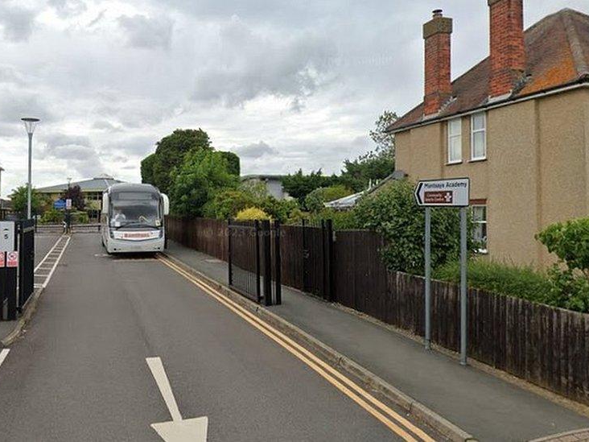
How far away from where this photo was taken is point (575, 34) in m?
18.5

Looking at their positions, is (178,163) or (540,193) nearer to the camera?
(540,193)

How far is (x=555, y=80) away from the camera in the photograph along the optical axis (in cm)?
1663

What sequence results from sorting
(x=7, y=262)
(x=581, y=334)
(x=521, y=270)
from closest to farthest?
(x=581, y=334)
(x=521, y=270)
(x=7, y=262)

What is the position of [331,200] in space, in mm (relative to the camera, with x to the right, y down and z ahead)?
(3083, -1738, 46251)

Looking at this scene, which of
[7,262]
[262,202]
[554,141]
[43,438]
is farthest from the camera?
[262,202]

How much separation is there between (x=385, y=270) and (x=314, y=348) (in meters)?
2.38

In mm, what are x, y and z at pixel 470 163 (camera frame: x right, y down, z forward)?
(6240, -2062, 20050)

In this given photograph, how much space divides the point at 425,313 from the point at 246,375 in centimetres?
326

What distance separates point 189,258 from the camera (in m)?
24.6

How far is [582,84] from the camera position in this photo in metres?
15.6

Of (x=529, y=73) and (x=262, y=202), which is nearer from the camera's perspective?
(x=529, y=73)

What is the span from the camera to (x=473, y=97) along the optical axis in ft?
67.5

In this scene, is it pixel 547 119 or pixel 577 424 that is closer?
pixel 577 424

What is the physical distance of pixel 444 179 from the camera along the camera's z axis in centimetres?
798

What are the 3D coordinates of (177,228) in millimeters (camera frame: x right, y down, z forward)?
(-7763, 481, 36306)

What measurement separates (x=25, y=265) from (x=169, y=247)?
20798mm

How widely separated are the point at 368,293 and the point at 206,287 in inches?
260

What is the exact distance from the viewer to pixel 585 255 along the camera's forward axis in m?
6.34

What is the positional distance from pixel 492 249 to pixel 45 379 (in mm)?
15694

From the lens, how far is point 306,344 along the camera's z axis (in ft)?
29.3

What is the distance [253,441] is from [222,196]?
887 inches

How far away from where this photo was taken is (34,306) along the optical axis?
11.9 metres
